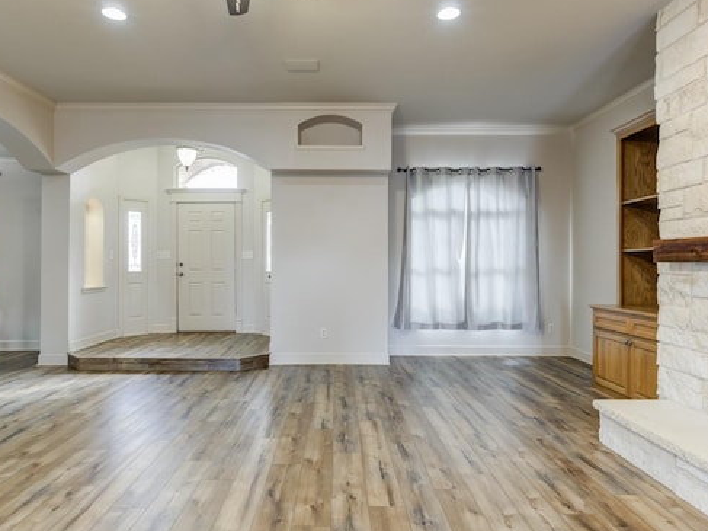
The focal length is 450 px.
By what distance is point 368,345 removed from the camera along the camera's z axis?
531cm

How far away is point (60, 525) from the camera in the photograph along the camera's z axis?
6.58ft

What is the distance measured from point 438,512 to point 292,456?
0.99 metres

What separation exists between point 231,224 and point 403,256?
2.98 m

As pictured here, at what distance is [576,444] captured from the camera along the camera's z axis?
9.98 ft

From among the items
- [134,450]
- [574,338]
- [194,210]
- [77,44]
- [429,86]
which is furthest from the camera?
[194,210]

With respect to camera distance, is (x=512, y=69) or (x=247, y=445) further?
(x=512, y=69)

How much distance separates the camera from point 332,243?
5302 millimetres

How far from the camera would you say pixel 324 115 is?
16.9ft

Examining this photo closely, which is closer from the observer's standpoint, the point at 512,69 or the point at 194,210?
the point at 512,69

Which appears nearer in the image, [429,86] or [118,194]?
[429,86]

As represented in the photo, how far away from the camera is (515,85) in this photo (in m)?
4.55

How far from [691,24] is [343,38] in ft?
7.51

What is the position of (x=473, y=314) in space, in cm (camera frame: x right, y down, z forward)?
(149, 62, 578)

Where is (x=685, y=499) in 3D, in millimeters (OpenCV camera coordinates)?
(1647, 1165, 2337)

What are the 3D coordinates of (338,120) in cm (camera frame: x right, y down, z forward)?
(-19, -171, 534)

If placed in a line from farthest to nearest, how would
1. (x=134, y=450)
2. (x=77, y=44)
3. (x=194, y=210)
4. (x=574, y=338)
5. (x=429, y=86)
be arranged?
(x=194, y=210) → (x=574, y=338) → (x=429, y=86) → (x=77, y=44) → (x=134, y=450)

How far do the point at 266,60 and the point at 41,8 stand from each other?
1642 mm

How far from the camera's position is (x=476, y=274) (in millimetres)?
5797

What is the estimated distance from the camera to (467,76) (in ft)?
14.2

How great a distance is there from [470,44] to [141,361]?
15.0 ft

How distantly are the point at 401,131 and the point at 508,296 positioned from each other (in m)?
2.51

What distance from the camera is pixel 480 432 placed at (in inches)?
127
